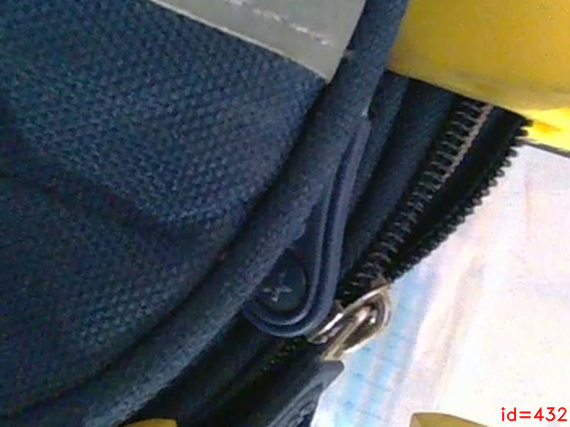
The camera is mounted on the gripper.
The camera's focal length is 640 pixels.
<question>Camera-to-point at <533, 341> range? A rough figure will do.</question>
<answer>~0.29m.</answer>
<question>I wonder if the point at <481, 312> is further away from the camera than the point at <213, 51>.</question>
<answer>Yes.</answer>
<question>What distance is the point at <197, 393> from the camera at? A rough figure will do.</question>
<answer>~0.09m.</answer>
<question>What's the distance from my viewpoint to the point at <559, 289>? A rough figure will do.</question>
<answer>~0.30m.</answer>
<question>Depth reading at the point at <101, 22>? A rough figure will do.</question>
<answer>~0.07m.</answer>
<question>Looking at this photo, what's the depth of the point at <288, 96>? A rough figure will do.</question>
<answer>~0.07m.</answer>
